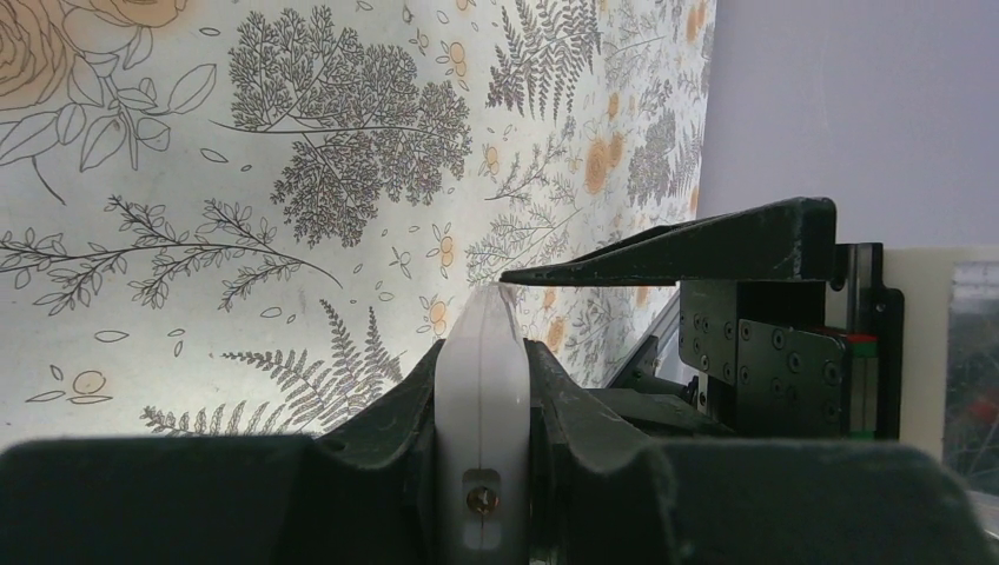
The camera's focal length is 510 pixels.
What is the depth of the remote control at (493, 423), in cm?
9.1
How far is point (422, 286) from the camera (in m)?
0.261
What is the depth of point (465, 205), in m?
0.279
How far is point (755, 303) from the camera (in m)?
0.175
